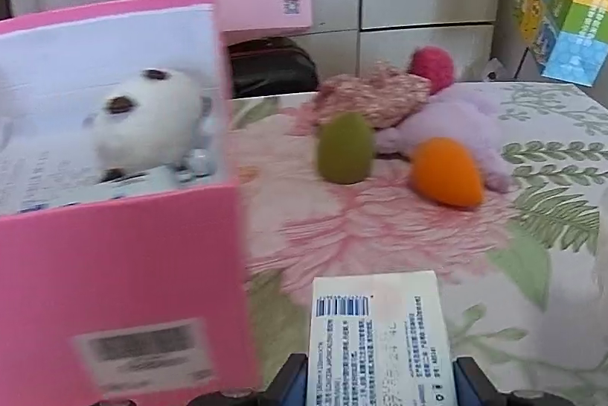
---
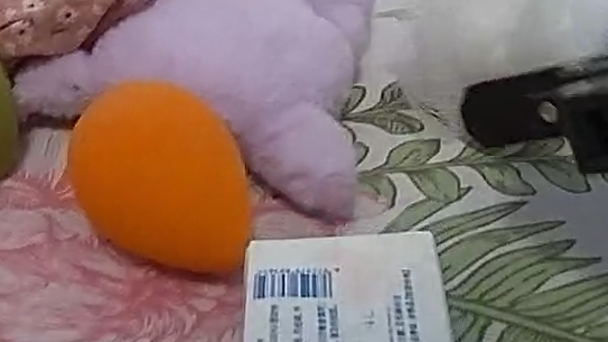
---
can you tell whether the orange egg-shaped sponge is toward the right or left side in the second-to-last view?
right
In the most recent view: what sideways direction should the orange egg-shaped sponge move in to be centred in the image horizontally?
right
